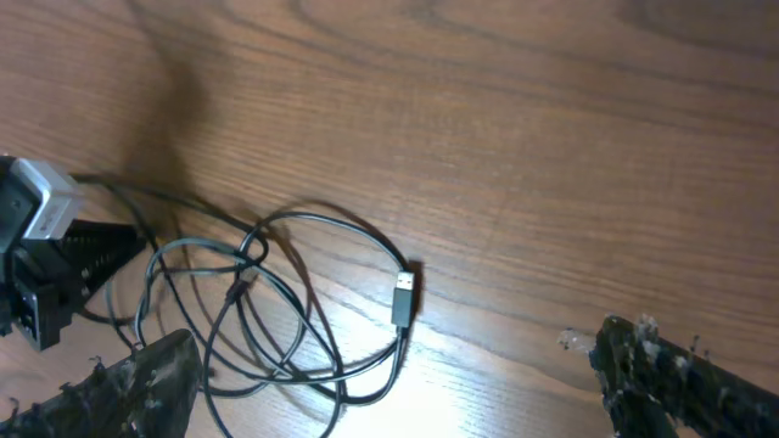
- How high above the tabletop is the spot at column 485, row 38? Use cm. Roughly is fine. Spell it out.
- Zero centimetres.
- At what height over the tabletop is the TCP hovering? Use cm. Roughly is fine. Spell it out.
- Twenty centimetres.
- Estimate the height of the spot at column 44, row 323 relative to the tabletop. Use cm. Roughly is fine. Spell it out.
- Ten centimetres.
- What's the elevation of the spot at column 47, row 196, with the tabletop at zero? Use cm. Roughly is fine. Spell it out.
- Eleven centimetres.
